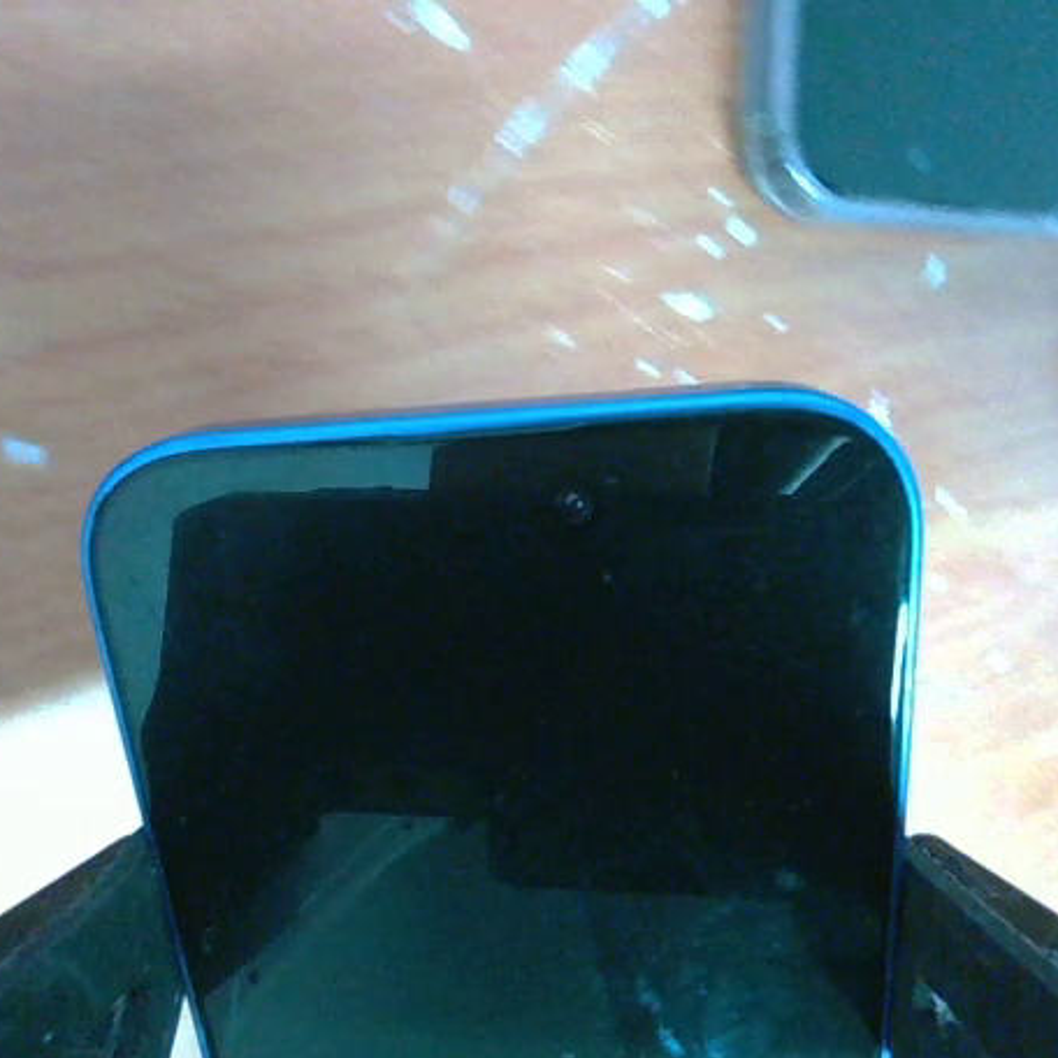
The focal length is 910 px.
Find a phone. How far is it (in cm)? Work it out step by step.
Position in the image: (513, 701)
Edges: (128, 750), (906, 750)
Apparent size = 906 - 128 = 778 px
True size ≈ 7.1 cm
Distance from the camera = focal length · true size / apparent size = 910 · 7.1 / 778 = 8.3 cm
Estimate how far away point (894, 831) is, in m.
0.084
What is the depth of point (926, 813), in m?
0.202
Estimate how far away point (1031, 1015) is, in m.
0.065
